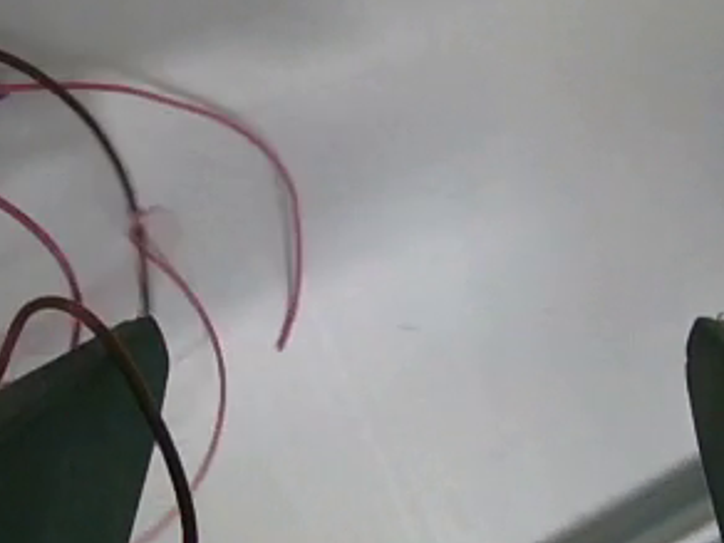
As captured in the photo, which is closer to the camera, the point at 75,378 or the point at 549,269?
the point at 75,378

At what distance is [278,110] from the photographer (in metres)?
0.184

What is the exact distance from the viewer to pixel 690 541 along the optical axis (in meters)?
0.330

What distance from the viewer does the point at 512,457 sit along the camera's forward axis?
0.267 metres

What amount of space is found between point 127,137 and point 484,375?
112 mm

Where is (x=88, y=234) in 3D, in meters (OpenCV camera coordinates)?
(-0.053, -0.007, 0.185)

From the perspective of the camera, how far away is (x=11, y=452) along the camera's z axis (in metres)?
0.098

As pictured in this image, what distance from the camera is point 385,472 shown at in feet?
0.826

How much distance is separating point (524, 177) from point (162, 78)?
0.276ft

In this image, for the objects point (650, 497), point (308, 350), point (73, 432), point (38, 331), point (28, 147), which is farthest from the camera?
point (650, 497)

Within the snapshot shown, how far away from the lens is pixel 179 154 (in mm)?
183

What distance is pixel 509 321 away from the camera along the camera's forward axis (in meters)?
0.238

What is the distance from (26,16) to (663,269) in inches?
6.53

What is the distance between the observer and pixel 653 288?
0.823 ft

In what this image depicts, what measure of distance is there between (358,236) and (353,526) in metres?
0.091

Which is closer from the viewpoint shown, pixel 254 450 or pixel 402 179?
pixel 402 179

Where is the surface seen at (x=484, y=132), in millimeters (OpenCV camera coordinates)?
(25, -29, 204)

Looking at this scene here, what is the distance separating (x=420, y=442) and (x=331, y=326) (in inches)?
1.99

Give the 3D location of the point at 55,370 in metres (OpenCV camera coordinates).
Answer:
(-0.038, 0.012, 0.120)

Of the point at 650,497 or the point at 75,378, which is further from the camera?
the point at 650,497

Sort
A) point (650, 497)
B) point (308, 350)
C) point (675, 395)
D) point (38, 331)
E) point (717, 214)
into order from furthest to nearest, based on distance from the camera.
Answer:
point (650, 497), point (675, 395), point (717, 214), point (308, 350), point (38, 331)

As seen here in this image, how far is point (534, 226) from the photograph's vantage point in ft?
0.734
